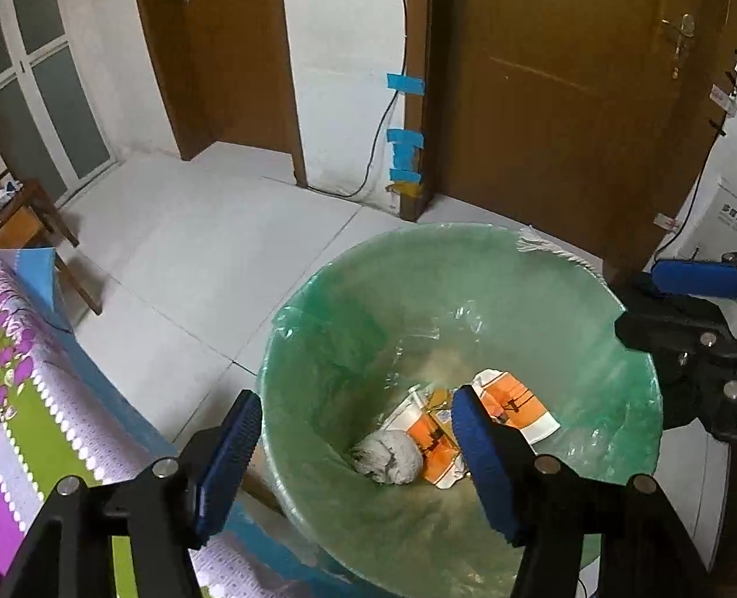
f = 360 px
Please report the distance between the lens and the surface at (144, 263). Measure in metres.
I'd estimate 1.259 m.

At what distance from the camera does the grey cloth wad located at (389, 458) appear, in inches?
10.7 in or so.

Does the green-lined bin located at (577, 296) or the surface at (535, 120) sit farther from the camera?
Farther: the surface at (535, 120)

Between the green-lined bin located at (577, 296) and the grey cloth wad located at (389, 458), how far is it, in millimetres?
The distance is about 194 mm.

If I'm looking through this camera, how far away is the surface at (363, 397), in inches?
The camera is 12.4 in from the surface at (363, 397).

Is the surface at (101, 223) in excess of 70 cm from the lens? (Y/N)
Y

